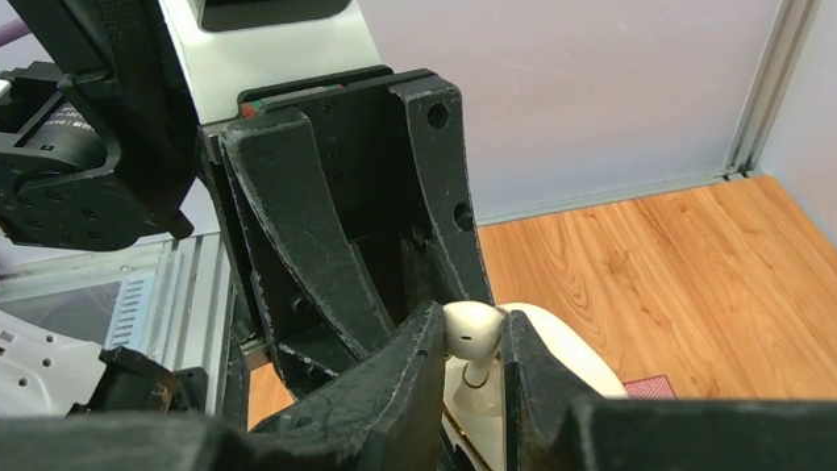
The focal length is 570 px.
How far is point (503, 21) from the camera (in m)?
0.618
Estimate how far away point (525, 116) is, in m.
0.713
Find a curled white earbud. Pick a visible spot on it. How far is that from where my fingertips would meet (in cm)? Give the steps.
Where the fingertips would meet: at (473, 317), depth ≈ 14.9 cm
Curled white earbud: at (475, 319), depth ≈ 14.0 cm
Forward = object depth - fingertip depth = 14.0 - 14.9 = -0.9 cm
Right of the fingertips ≈ 0.1 cm
Down from the fingertips ≈ -0.1 cm
Total distance = sqrt(forward^2 + right^2 + down^2) = sqrt((-0.9)^2 + 0.1^2 + (-0.1)^2) = 0.9 cm
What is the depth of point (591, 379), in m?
0.138
